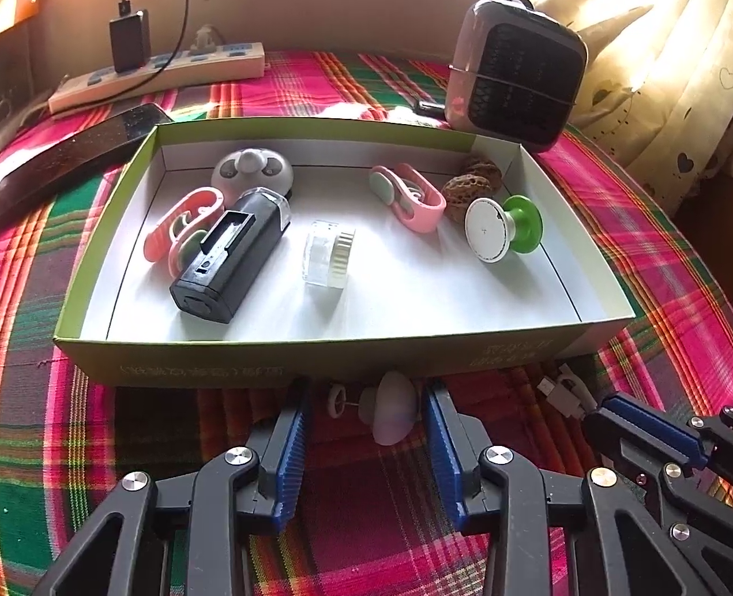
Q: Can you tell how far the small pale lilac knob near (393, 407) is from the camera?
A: Around 10.8 cm.
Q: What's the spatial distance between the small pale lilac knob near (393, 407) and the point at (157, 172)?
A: Around 18.3 cm.
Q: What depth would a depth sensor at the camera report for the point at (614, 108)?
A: Around 42.8 cm.
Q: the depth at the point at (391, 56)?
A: Around 43.4 cm.
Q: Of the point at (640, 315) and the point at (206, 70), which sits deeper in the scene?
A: The point at (206, 70).
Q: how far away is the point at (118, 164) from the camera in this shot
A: Around 19.2 cm.
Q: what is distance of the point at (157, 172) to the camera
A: Around 17.5 cm.
